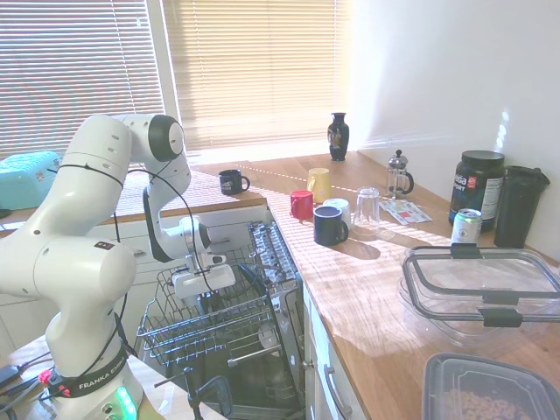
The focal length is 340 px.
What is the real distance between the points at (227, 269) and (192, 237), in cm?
18.0
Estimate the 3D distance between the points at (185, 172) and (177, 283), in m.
0.409
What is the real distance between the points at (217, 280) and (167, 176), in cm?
41.8
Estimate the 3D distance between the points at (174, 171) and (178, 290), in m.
0.440
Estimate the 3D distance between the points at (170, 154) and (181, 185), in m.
0.178
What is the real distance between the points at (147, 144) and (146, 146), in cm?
0.5
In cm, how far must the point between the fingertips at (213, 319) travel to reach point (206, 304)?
5.8
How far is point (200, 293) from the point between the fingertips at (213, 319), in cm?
9.6
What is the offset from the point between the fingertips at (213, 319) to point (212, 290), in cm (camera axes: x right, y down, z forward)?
-0.4, -9.7, 0.3
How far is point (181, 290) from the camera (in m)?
1.118
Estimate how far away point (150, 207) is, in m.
0.938
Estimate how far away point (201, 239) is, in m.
1.039
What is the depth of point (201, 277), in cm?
113.3
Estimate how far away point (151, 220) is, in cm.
96.2
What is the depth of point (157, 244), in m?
1.009
